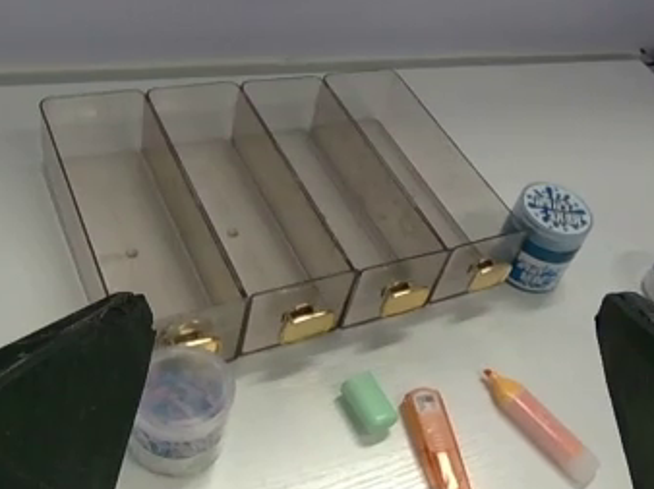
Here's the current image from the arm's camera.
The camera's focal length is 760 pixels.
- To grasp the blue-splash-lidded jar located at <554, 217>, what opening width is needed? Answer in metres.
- approximately 0.052m
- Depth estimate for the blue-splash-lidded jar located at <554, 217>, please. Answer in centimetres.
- approximately 60.2cm
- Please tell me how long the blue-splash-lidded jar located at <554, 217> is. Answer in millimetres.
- approximately 90mm
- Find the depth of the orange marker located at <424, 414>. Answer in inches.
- approximately 19.9in
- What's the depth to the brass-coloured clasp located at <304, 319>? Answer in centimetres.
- approximately 50.9cm
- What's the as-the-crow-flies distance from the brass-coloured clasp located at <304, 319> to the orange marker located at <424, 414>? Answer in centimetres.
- approximately 10.2cm
